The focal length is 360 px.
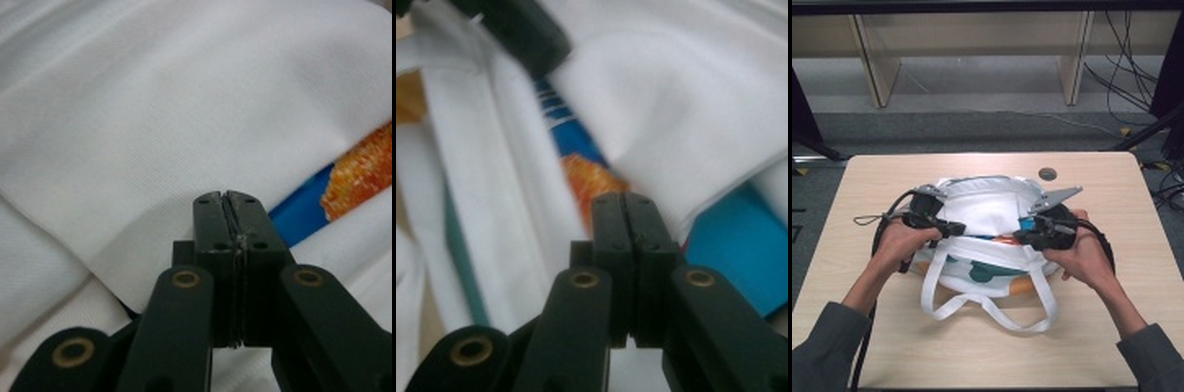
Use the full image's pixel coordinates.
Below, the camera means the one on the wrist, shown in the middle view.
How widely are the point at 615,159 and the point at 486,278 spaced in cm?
7.4

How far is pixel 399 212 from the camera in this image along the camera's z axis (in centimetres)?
25.0

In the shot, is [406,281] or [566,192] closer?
[566,192]

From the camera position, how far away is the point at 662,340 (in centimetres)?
7.3

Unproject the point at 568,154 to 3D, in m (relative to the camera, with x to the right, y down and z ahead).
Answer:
(-0.011, -0.020, 0.169)

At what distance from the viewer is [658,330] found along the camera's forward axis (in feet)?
0.24

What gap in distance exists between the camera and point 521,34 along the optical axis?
0.528 ft

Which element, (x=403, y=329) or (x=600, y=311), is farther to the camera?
(x=403, y=329)

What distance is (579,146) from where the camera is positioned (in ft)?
0.56

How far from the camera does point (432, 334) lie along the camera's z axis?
207 mm

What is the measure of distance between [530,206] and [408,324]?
0.392 ft

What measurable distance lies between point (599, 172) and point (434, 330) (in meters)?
0.14

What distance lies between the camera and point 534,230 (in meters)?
0.16

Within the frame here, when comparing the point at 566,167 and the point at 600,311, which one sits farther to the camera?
the point at 566,167

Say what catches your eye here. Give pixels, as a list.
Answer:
- package (749,245)
- cloth (733,107)

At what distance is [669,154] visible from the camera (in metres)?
0.15

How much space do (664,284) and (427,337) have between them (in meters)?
0.19

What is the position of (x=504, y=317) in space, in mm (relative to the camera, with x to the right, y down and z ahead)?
(-34, 47, 136)
